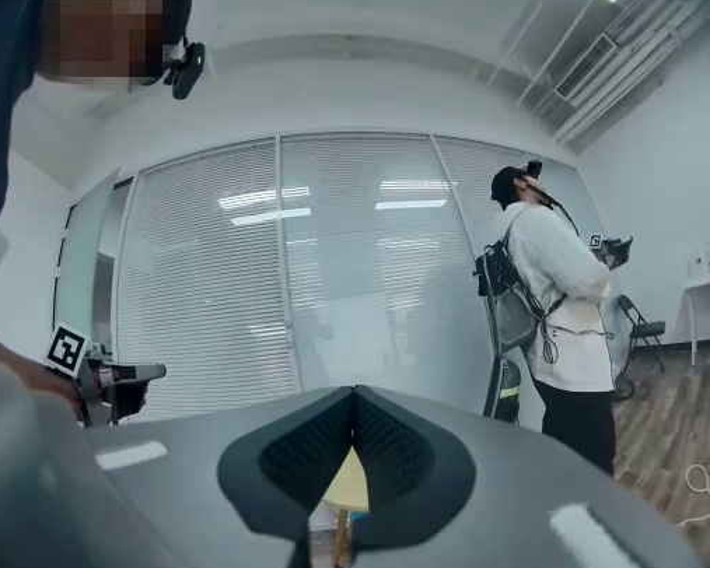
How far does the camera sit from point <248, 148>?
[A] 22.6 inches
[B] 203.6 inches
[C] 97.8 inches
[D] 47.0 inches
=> D
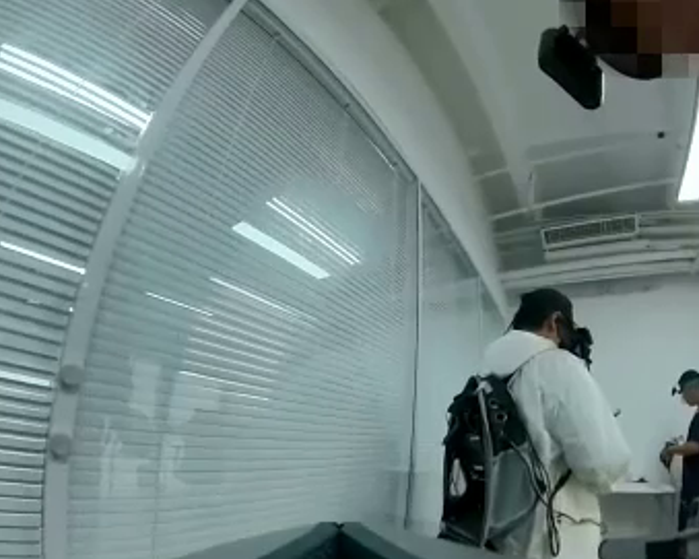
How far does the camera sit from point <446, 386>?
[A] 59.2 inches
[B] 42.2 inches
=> A
